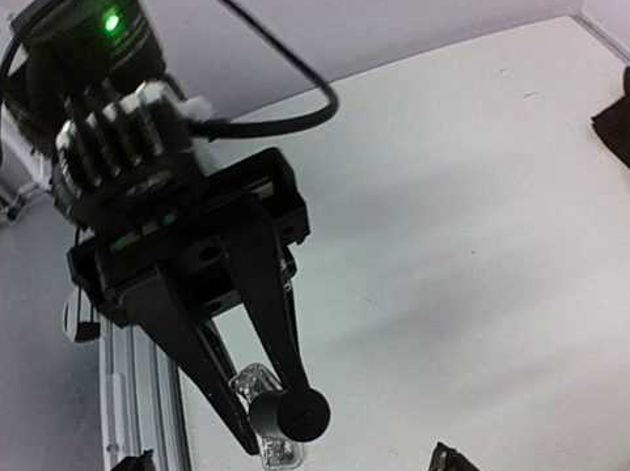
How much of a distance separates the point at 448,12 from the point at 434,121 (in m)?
0.21

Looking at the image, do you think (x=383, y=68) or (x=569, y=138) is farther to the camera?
(x=383, y=68)

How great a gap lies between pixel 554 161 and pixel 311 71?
1.209 ft

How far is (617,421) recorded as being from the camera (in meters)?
0.31

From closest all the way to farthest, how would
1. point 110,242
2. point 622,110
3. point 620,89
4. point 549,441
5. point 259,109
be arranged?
point 110,242 < point 549,441 < point 622,110 < point 620,89 < point 259,109

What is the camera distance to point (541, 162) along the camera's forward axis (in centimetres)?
48.1

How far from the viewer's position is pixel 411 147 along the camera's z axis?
0.54 meters

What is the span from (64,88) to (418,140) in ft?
1.46

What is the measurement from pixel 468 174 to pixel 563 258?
146 mm

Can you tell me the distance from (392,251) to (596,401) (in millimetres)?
254

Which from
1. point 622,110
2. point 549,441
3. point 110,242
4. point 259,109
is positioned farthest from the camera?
point 259,109

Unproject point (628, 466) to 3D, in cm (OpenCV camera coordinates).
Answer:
(27.3, 19.5, 28.9)

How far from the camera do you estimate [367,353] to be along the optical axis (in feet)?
1.35

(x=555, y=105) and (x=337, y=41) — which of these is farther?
(x=337, y=41)

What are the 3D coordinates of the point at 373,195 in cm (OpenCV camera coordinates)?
(6.7, -4.6, 51.1)

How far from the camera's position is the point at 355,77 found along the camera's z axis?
638mm

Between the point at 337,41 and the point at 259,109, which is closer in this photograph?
the point at 337,41

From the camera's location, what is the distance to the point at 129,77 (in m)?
0.18

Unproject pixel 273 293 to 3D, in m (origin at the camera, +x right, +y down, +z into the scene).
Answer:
(-0.015, 0.021, 0.162)

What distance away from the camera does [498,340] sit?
38.6 cm

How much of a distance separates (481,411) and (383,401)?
8.9 cm

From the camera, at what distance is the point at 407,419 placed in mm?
369

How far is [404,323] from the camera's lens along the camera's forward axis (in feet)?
1.38
